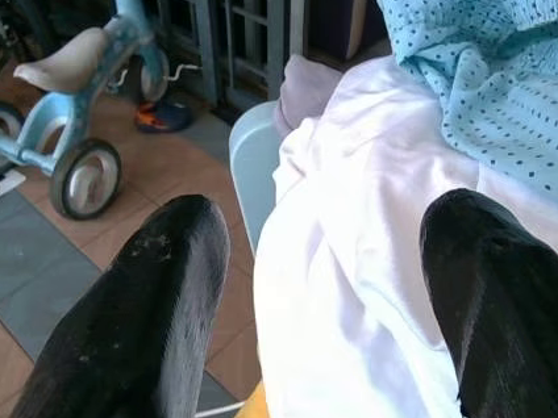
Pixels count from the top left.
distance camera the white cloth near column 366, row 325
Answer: 20.7 cm
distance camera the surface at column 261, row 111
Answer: 35.8 cm
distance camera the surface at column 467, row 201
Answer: 9.5 cm
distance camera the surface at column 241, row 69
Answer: 119.5 cm
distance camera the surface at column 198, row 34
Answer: 119.9 cm
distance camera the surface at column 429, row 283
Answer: 10.3 cm
